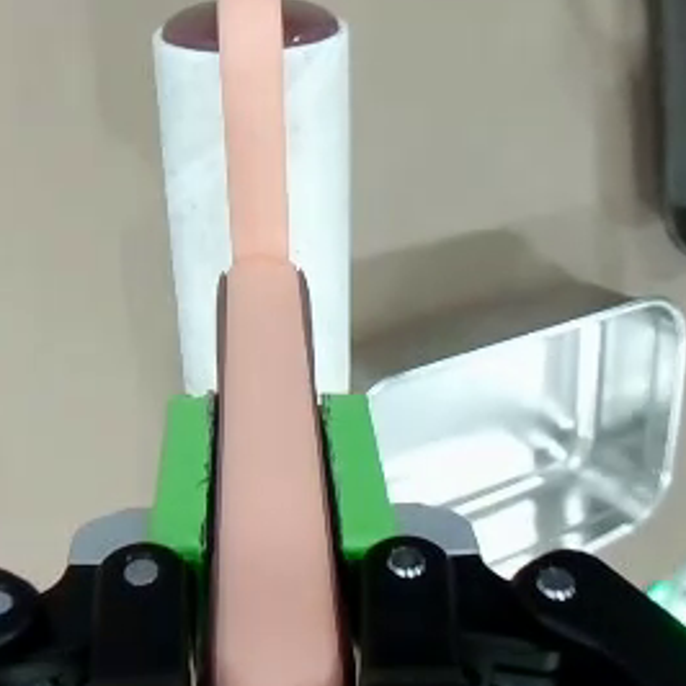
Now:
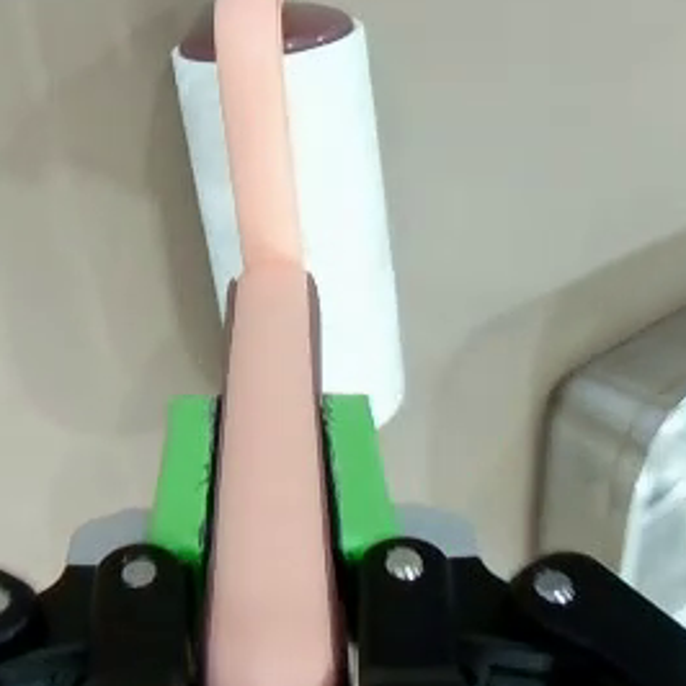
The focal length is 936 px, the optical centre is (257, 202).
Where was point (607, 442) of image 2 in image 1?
hidden
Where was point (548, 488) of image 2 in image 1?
hidden
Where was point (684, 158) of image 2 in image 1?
[464, 163]
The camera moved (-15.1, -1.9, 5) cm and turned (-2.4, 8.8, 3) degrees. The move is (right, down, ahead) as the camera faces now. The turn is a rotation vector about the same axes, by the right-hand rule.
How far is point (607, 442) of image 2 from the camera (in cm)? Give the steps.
In image 1: hidden, so can't triangulate
Estimated depth: about 31.4 cm
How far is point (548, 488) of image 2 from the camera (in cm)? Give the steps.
In image 1: hidden, so can't triangulate
Estimated depth: about 35.3 cm
